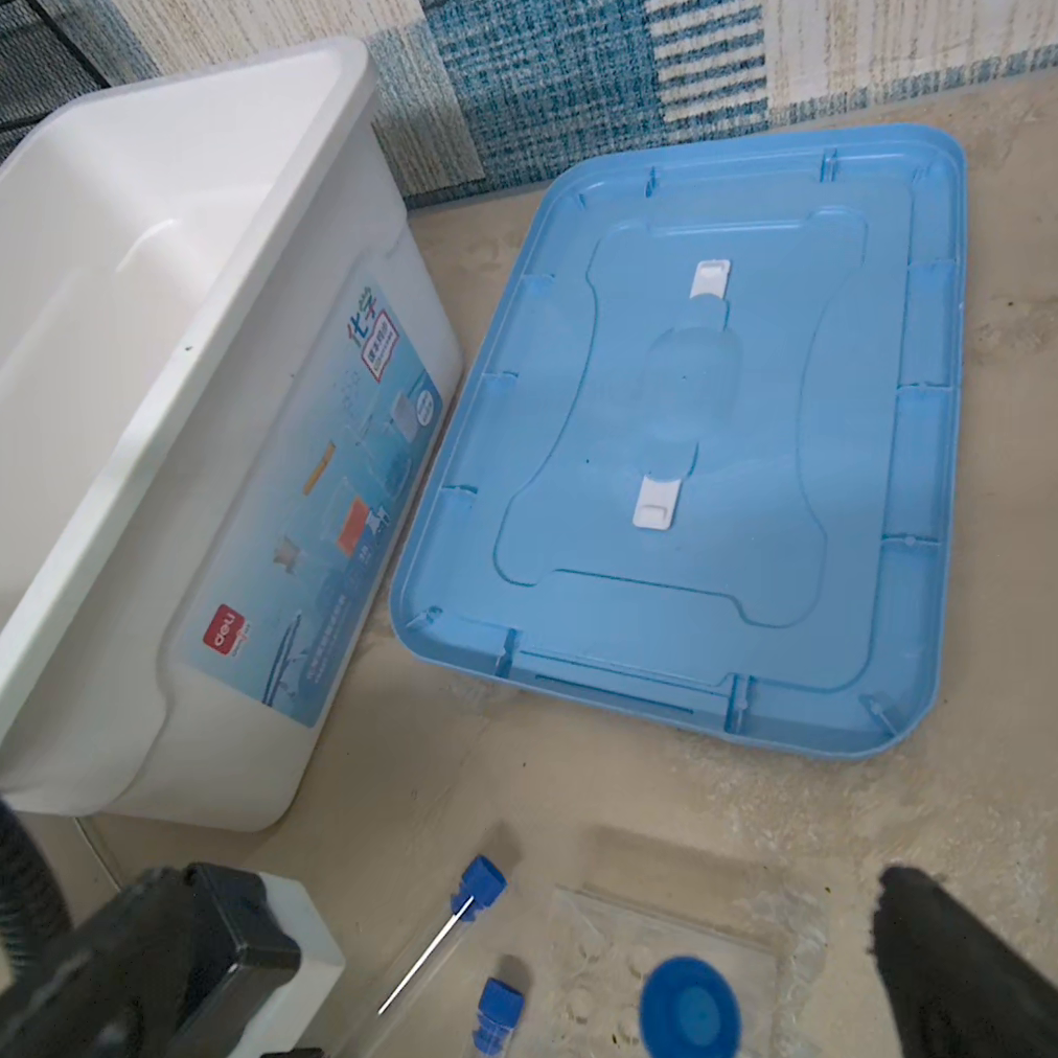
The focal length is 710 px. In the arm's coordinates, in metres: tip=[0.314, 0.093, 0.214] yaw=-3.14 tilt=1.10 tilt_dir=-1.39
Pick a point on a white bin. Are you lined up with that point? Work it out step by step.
White bin: pixel (129, 548)
Spot straight below the gripper: (712, 987)
Gap right in the image ≈ -0.149 m
Gap up in the image ≈ 0.110 m
Image right, in the arm's axes = (cos(yaw), sin(yaw)) = (cos(-3.14), sin(-3.14)) = (-1.000, -0.002)
Image up, in the arm's axes = (-sin(yaw), cos(yaw)) = (0.002, -1.000)
Move = gap right · image right + gap up · image up = -0.149 · (-1.000, -0.002) + 0.110 · (0.002, -1.000) = (0.149, -0.110) m
Goal = tip + move = (0.314, 0.093) + (0.149, -0.110) = (0.463, -0.017) m
Length of the move = √(0.149² + (-0.110)²) = 0.185 m
Lined up (within 0.02 m)? 0.185 ≥ 0.02, so no
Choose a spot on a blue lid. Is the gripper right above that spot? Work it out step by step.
Blue lid: pixel (680, 544)
Spot straight below the gripper: (712, 987)
Gap right in the image ≈ 0.011 m (measured in the arm's xy plane; from this camera angle, the point appears left of the landing spot)
Gap up in the image ≈ 0.164 m
Image right, in the arm's axes = (cos(yaw), sin(yaw)) = (cos(-3.14), sin(-3.14)) = (-1.000, -0.002)
Image up, in the arm's axes = (-sin(yaw), cos(yaw)) = (0.002, -1.000)
Move = gap right · image right + gap up · image up = 0.011 · (-1.000, -0.002) + 0.164 · (0.002, -1.000) = (-0.011, -0.164) m
Goal = tip + move = (0.314, 0.093) + (-0.011, -0.164) = (0.303, -0.071) m
Length of the move = √((-0.011)² + (-0.164)²) = 0.164 m
Lined up (within 0.02 m)? 0.164 ≥ 0.02, so no
